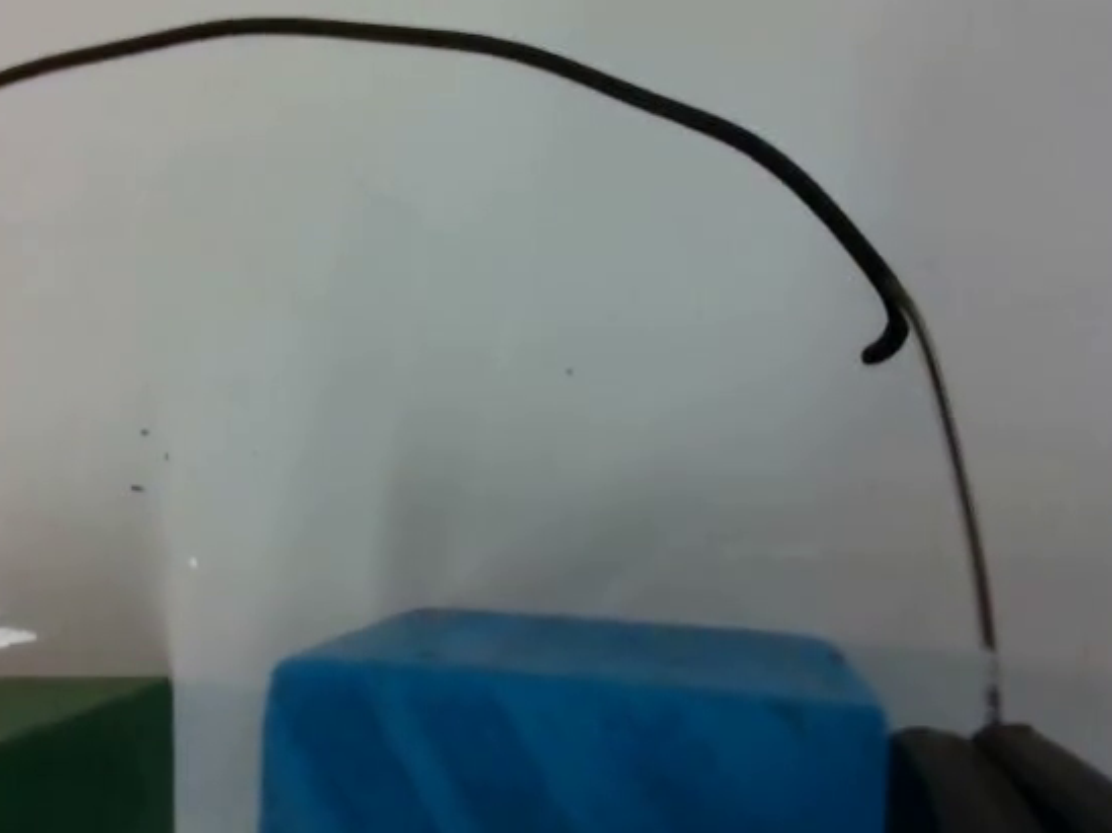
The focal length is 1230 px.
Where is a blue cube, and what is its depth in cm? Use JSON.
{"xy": [481, 773], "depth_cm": 10.1}
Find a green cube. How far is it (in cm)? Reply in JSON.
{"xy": [9, 803], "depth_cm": 12.5}
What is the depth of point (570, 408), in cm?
15.4
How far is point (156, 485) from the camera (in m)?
0.17
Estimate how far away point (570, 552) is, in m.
0.15
